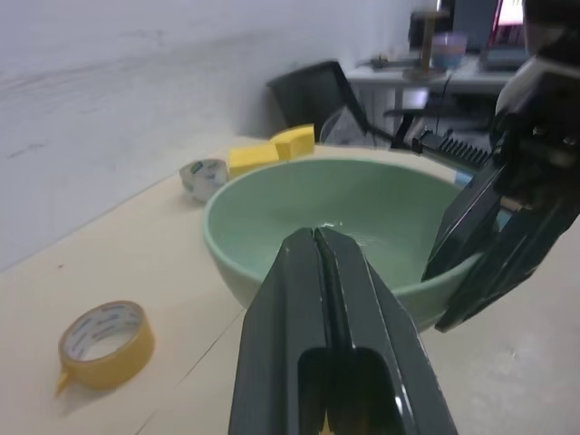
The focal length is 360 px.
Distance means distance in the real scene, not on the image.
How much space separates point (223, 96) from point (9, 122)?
467 millimetres

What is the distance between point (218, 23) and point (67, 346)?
75.3cm

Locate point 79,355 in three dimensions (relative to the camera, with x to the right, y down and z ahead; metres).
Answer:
(-0.223, 0.145, 0.373)

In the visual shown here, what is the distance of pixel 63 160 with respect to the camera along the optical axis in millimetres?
592

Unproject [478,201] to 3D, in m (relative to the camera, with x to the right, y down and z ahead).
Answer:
(0.077, -0.007, 0.145)

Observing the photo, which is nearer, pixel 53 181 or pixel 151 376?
pixel 151 376

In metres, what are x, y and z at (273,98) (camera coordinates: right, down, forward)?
(-0.049, -0.350, 1.035)

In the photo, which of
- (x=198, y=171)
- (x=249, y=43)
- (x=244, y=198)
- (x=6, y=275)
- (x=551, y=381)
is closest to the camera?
(x=244, y=198)

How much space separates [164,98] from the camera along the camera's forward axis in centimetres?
74.4

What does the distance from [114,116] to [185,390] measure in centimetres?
52.9

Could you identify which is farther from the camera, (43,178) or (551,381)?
(43,178)

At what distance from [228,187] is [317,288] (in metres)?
0.154

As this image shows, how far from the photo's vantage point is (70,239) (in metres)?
0.603

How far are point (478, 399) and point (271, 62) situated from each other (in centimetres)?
94.6

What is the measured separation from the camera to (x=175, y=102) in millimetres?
770

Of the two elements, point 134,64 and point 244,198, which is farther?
point 134,64

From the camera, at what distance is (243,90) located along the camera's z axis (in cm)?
93.0

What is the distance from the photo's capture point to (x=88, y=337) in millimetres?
393

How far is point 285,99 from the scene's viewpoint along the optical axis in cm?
101.5

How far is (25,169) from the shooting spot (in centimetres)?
54.5

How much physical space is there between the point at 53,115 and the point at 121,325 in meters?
0.382

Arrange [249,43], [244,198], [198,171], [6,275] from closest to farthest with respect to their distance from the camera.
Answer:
[244,198], [6,275], [198,171], [249,43]

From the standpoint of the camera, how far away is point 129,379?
1.151 ft
